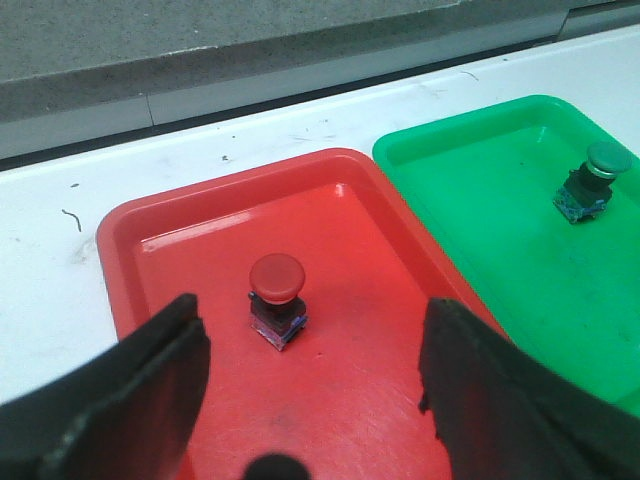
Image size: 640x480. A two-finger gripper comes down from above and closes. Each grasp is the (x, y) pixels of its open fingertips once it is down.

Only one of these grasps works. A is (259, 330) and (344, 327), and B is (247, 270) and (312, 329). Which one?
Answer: B

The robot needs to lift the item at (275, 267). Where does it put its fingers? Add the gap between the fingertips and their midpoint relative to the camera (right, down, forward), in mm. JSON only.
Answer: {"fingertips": [[237, 299], [318, 297]], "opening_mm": 59, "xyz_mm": [-31, 59, 357]}

